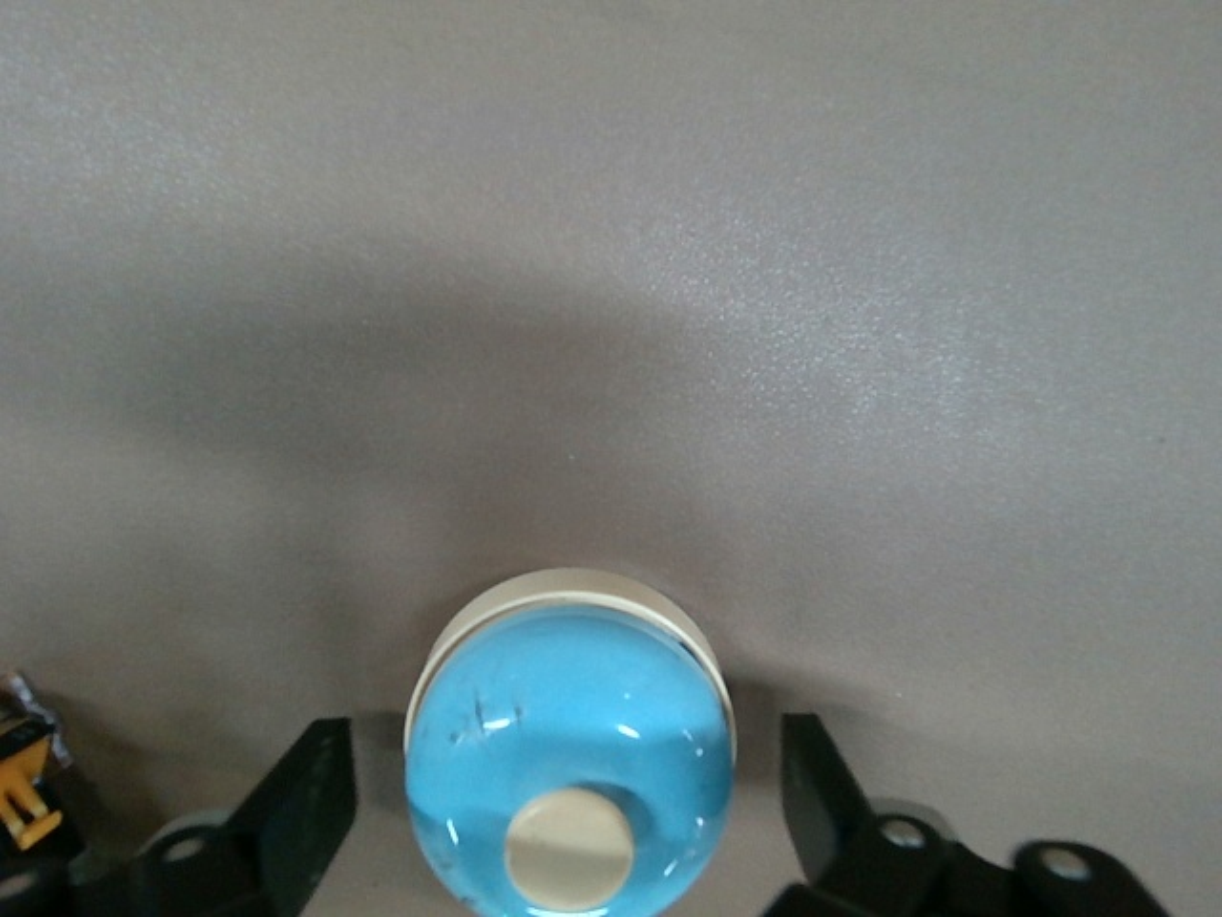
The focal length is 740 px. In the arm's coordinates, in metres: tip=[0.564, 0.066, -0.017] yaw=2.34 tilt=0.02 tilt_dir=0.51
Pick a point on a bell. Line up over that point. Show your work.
Bell: at (569, 765)
Where the gripper would land: (566, 730)
Offset right in the picture ~ 0.004 m
Offset up in the picture ~ 0.018 m (measured in the arm's xy plane; from this camera angle, the point appears below the landing spot)
Picture right, in the arm's axes = (cos(yaw), sin(yaw)) = (cos(2.34), sin(2.34)) = (-0.696, 0.718)
Picture up, in the arm's axes = (-sin(yaw), cos(yaw)) = (-0.718, -0.696)
Move = offset right * picture right + offset up * picture up = 0.004 * (-0.696, 0.718) + 0.018 * (-0.718, -0.696) = (-0.016, -0.010) m
Goal = tip + move = (0.564, 0.066) + (-0.016, -0.010) = (0.548, 0.056) m
Length of the move = sqrt((-0.016)**2 + (-0.010)**2) = 0.019 m
Lined up before moving (within 0.02 m)? 0.019 < 0.02, so yes
